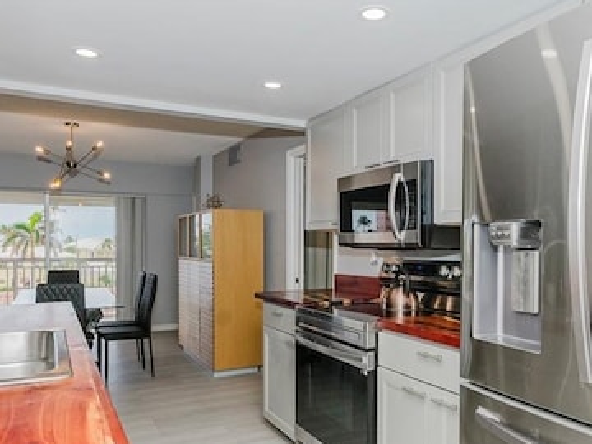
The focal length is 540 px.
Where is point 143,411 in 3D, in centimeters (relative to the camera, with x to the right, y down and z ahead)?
(-119, 151, 426)

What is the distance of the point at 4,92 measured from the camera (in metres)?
3.41

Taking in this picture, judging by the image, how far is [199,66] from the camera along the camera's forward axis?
3025 millimetres

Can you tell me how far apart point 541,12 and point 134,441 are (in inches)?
135

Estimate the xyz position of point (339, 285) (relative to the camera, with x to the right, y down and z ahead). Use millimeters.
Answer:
(343, 492, 4088)

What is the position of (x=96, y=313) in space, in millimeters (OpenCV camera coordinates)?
(-2009, 942, 5600)

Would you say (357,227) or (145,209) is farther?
(145,209)

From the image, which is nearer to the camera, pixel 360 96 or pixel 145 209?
pixel 360 96

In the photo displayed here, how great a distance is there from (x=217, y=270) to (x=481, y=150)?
413 centimetres

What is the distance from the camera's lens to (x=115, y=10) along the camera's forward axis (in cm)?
236

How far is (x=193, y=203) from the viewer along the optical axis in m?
8.39

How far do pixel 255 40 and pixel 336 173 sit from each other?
1.26 meters

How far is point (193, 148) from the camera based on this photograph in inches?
274

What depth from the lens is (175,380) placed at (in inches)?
206

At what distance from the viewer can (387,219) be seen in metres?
2.98

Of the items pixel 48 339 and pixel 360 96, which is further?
pixel 360 96

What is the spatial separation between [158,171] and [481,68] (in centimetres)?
711

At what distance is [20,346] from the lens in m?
2.08

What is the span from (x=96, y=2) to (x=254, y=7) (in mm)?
619

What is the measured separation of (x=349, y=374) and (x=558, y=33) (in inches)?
70.7

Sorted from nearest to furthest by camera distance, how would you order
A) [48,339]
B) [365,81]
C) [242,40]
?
[48,339] < [242,40] < [365,81]

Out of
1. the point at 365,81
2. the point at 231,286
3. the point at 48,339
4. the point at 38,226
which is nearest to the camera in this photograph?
the point at 48,339

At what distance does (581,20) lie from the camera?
1329mm
